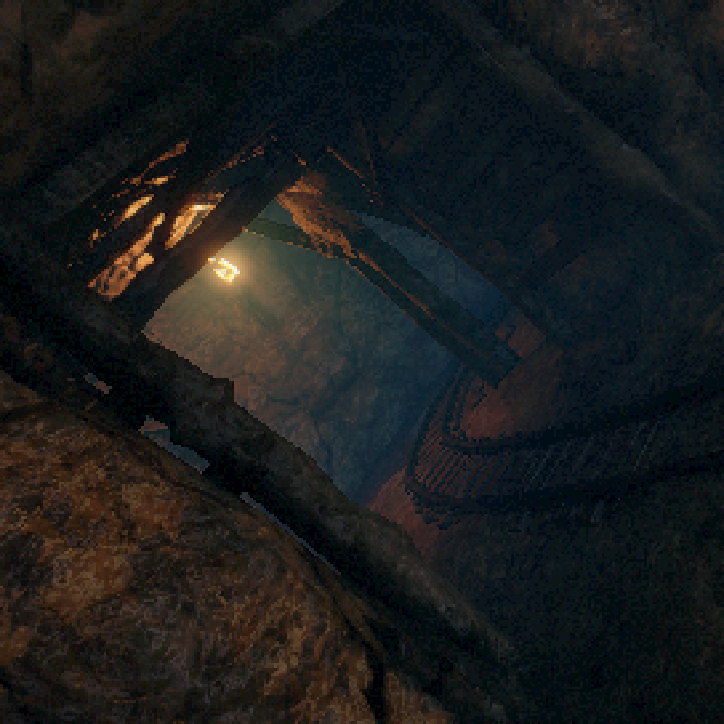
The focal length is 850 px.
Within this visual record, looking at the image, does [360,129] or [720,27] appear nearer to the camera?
[720,27]

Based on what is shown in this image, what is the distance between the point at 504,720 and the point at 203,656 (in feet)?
5.23

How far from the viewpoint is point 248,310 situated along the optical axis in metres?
15.0

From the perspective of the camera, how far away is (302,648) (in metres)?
4.43

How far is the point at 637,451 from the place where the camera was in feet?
20.4

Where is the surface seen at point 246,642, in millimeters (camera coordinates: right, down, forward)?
(-479, 1198, 4290)

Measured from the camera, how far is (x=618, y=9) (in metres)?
7.07

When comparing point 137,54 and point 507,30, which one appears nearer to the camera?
point 137,54

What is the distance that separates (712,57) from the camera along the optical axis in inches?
273

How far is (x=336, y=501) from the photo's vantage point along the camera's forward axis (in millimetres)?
5362

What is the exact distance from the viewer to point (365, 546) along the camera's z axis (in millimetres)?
5294

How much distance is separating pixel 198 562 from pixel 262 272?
37.3 ft

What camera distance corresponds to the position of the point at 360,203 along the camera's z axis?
34.7ft

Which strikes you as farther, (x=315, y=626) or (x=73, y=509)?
(x=315, y=626)

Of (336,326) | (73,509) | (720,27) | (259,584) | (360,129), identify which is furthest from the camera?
(336,326)

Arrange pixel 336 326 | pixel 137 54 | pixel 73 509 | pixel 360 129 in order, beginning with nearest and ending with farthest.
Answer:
pixel 73 509
pixel 137 54
pixel 360 129
pixel 336 326

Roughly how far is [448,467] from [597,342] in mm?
2752

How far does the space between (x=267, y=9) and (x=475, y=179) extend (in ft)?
9.59

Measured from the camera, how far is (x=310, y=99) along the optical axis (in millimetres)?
9301

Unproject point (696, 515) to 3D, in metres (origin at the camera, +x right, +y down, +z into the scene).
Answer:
(1.90, 0.84, 4.87)

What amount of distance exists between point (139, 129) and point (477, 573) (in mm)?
4508

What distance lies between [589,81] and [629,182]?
0.99 metres

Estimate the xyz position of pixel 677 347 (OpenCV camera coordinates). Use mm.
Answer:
(2619, -126, 6904)
